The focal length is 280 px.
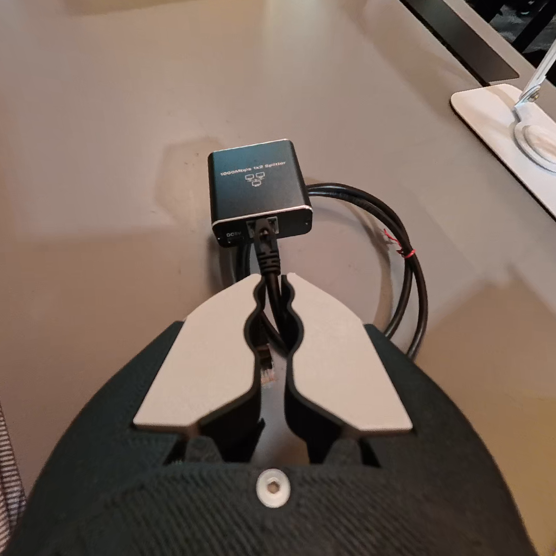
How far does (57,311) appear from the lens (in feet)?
0.502

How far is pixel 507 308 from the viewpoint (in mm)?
240

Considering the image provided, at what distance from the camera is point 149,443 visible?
0.059 meters

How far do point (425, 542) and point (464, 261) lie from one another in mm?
257

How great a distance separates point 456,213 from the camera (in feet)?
0.908

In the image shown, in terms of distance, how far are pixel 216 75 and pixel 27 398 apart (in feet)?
0.958

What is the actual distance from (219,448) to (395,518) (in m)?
0.043

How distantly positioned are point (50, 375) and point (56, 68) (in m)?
0.237

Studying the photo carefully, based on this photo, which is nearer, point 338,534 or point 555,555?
point 338,534

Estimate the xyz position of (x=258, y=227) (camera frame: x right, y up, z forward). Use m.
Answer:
(-0.010, 0.026, 0.146)

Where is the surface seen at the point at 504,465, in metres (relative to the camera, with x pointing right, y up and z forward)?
(0.146, -0.121, 0.178)

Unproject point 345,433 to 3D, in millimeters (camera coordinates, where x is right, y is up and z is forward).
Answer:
(15, -36, 63)

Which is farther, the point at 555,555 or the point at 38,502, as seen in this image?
the point at 555,555

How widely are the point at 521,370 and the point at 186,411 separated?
0.258 metres

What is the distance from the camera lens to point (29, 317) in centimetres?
14.8

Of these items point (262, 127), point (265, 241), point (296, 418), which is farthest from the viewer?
point (262, 127)

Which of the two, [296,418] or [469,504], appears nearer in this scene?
[469,504]

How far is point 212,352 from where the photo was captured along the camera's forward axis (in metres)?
0.083

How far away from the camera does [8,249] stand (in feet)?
0.527

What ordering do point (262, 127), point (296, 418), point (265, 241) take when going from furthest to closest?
point (262, 127) > point (265, 241) > point (296, 418)

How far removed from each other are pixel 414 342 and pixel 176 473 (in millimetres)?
184

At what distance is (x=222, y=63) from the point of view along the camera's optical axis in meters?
0.285

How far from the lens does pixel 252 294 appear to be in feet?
0.365
